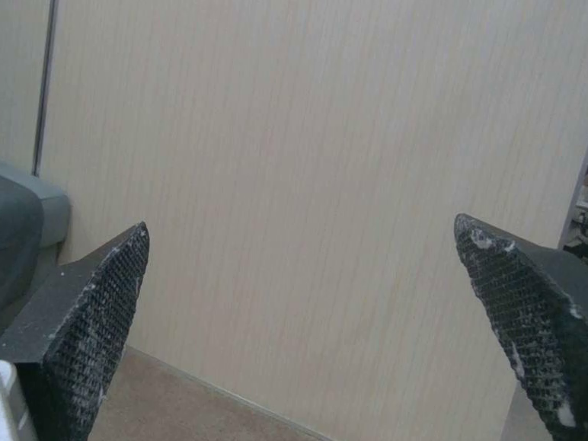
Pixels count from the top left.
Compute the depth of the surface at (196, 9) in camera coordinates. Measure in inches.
Approximately 32.9 inches.
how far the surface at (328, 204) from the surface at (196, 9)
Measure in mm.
Approximately 451 millimeters.
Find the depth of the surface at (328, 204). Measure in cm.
Approximately 86.8 centimeters.
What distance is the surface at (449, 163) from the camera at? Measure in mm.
Approximately 798 millimeters.
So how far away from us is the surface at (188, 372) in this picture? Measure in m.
Approximately 1.010 meters.
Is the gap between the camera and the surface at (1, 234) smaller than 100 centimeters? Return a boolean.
True
